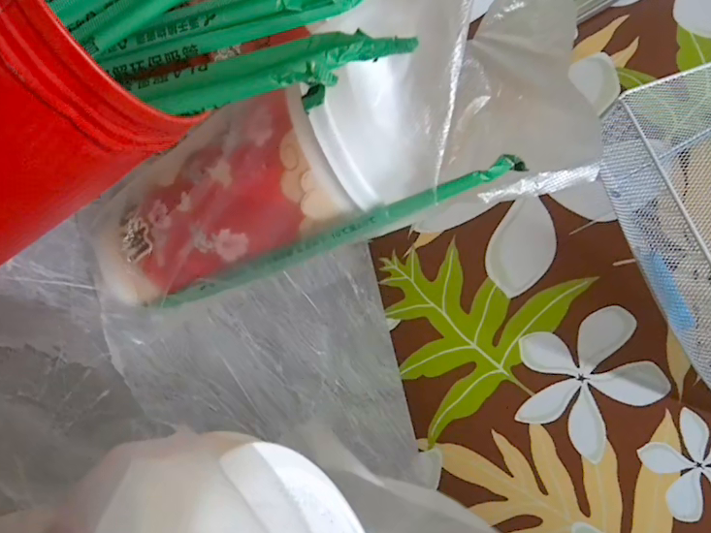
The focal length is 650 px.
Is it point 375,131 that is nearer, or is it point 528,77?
point 375,131

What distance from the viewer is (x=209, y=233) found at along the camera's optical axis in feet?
1.15

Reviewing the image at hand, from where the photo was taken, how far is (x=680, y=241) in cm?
66.6

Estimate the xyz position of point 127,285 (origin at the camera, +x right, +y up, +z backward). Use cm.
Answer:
(-13.8, -1.0, -37.9)

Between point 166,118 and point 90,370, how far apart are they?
0.597 ft

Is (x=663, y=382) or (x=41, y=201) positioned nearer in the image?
(x=41, y=201)

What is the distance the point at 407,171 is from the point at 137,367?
0.19 meters

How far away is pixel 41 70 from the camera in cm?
19.0

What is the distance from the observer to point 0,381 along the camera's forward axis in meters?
0.29

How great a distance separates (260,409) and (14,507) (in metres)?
0.24

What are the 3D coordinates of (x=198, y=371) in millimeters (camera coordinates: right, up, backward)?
(-109, -68, -435)

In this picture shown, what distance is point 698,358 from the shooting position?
24.52 inches

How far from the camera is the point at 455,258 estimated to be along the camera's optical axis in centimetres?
86.0

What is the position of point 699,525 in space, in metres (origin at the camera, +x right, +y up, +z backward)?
(0.318, -0.235, -0.671)

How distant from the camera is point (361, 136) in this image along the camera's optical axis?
31.5cm

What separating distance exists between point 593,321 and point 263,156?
1.763 ft

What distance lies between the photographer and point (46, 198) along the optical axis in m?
0.23

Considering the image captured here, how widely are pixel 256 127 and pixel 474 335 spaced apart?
1.785 feet

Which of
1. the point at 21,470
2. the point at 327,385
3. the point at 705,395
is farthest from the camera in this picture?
the point at 705,395

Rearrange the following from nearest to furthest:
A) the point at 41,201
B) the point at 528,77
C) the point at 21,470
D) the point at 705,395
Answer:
1. the point at 41,201
2. the point at 21,470
3. the point at 528,77
4. the point at 705,395

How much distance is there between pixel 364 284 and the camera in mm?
782

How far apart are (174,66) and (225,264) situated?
0.12 metres

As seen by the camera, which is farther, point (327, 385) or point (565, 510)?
point (565, 510)
